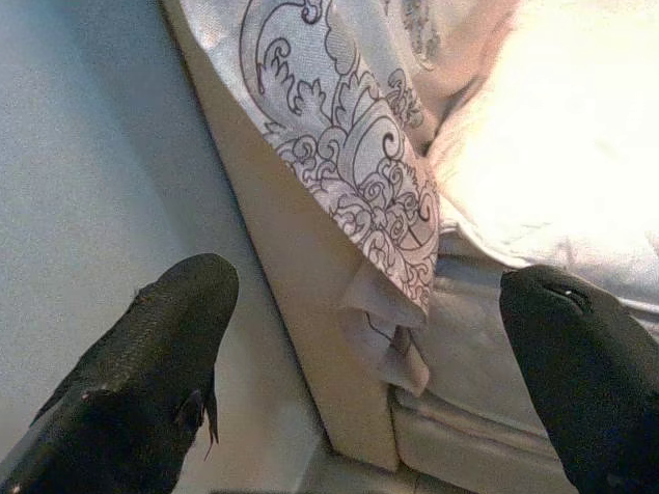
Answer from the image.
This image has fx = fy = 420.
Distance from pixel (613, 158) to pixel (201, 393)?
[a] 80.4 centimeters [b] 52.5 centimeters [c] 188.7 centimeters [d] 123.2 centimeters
b
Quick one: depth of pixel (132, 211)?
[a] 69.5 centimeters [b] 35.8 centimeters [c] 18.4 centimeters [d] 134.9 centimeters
b
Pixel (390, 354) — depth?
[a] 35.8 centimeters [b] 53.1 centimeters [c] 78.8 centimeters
b
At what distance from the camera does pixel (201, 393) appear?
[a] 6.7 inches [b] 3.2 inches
b
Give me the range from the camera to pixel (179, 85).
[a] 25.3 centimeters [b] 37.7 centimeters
b
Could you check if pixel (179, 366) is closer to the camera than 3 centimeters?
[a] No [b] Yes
a
